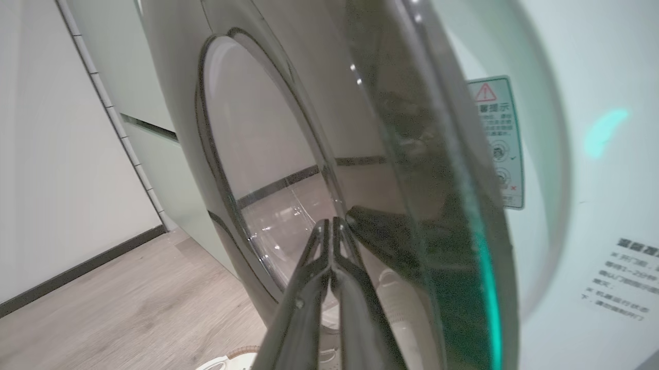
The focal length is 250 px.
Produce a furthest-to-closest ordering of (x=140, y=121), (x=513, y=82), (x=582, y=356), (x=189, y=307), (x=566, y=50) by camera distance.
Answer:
(x=189, y=307) → (x=140, y=121) → (x=582, y=356) → (x=513, y=82) → (x=566, y=50)

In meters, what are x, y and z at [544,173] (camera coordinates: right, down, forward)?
(0.117, -0.007, 0.133)

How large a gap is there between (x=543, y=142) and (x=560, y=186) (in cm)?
2.4

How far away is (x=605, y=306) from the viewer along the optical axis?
0.128 m

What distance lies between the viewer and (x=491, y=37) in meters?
0.120

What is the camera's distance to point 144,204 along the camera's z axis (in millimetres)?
1005

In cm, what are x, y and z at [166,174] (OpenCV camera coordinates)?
(-45.9, -3.2, 71.4)

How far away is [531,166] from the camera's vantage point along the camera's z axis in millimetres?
138

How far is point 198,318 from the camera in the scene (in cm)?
71.8

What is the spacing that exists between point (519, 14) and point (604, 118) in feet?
0.186

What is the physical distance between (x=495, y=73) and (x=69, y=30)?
1.071 meters

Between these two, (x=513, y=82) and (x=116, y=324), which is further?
(x=116, y=324)

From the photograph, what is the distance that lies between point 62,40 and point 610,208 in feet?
3.680

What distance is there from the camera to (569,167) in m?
0.117

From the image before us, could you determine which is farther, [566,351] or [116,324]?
[116,324]

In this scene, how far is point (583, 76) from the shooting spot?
9.9 cm

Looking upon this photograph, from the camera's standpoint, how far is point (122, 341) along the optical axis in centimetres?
67.1

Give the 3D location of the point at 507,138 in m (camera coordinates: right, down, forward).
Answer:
(0.102, -0.027, 0.141)

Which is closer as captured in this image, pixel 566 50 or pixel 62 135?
pixel 566 50

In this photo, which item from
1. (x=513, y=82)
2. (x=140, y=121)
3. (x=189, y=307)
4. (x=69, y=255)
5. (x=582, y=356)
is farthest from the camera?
(x=69, y=255)

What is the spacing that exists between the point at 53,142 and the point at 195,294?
0.629 meters

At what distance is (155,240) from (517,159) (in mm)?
1276

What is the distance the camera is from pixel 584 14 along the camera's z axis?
92mm
